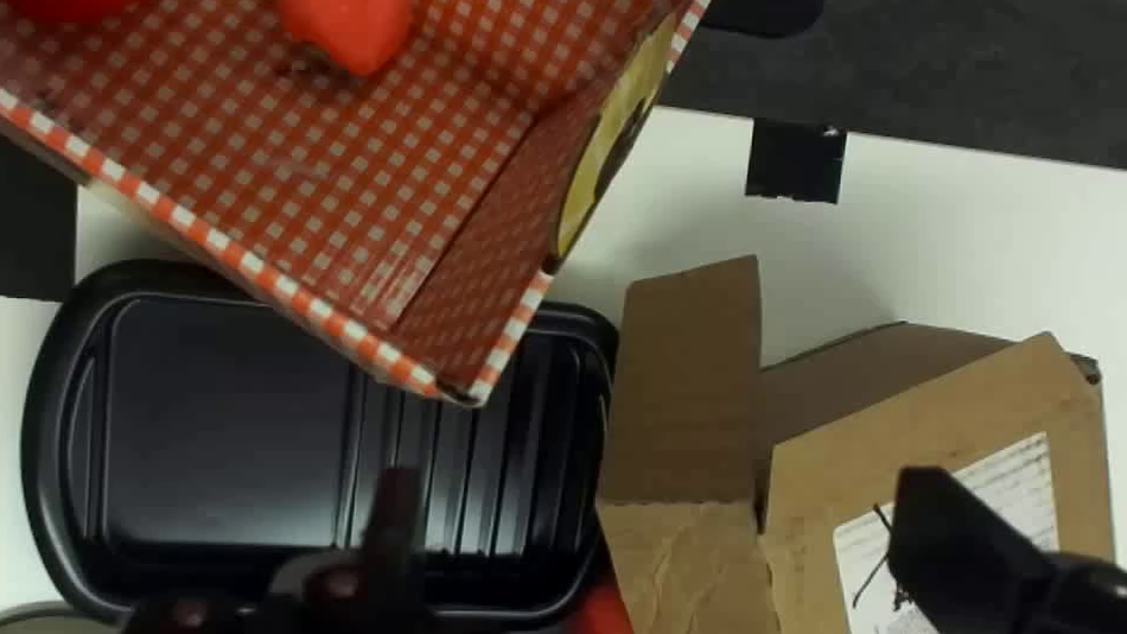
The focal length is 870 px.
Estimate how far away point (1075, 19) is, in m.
1.248
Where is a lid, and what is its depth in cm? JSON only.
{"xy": [215, 438], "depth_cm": 37.5}
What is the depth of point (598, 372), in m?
0.381
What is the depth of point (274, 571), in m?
0.392
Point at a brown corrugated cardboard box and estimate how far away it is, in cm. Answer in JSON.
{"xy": [747, 444], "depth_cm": 30.3}
